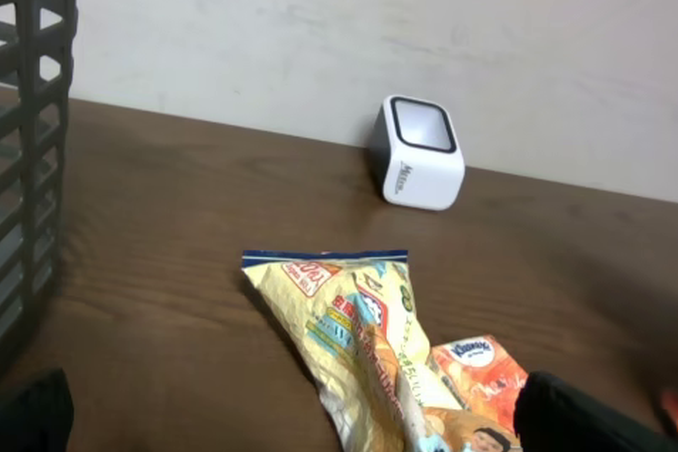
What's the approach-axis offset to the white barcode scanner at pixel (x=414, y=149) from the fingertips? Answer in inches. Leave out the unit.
16.3
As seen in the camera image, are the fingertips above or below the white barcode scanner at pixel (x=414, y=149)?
below
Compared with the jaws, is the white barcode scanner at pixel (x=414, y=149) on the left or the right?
right
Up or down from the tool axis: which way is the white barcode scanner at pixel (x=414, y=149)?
down
